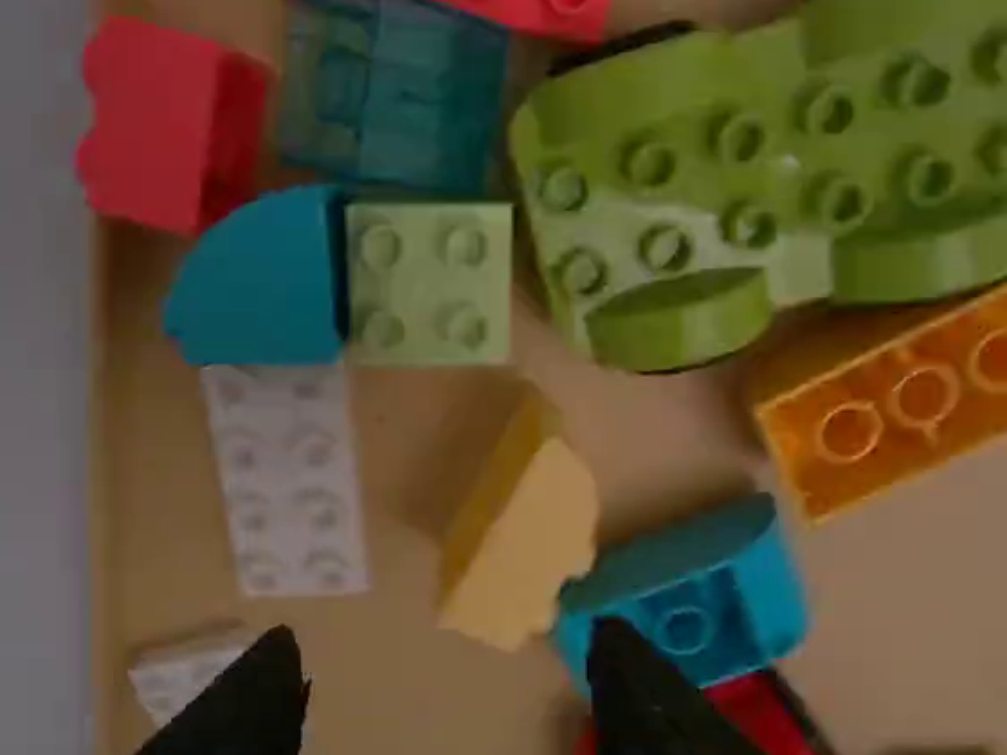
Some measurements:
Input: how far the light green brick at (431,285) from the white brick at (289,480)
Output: About 0.061 meters.
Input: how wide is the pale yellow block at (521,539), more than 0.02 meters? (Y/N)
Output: Y.
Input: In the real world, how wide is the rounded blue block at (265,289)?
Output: About 0.031 meters.
